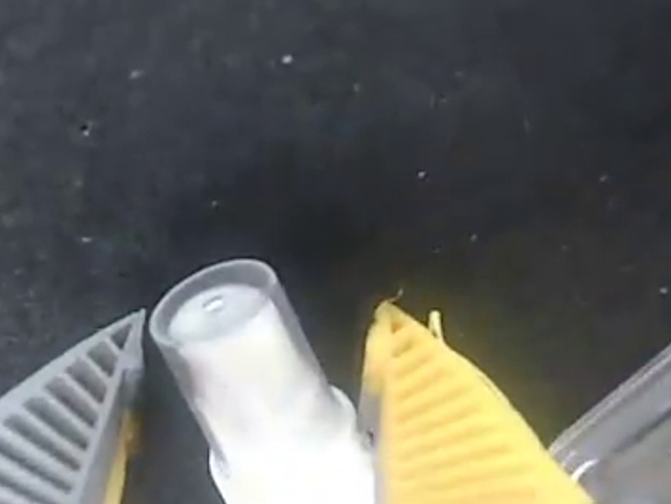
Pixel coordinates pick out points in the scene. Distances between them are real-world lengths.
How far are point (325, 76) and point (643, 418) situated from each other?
0.229ft

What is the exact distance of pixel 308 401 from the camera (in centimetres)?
10.8

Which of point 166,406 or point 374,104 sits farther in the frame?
point 166,406

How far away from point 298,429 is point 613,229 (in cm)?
4.9

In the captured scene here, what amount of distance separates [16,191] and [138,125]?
0.02m

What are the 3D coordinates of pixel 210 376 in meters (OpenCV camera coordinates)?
(-0.015, 0.015, 0.103)

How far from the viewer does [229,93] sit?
0.10 metres

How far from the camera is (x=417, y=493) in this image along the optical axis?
93 millimetres

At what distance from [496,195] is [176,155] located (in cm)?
4.2

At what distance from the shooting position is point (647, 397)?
0.425 feet

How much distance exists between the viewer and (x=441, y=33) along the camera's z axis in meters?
0.10

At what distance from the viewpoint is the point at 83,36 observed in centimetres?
9.8

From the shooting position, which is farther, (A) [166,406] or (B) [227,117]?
(A) [166,406]

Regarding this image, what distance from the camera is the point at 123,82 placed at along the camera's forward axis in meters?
0.10

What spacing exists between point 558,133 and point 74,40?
60mm

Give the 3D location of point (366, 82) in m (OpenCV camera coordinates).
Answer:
(0.004, -0.020, 0.104)

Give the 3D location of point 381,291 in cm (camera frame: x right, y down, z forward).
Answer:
(0.6, 0.5, 12.0)

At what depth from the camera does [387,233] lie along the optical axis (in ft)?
0.38

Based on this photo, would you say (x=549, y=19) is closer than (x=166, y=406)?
Yes

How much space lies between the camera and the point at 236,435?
107 mm
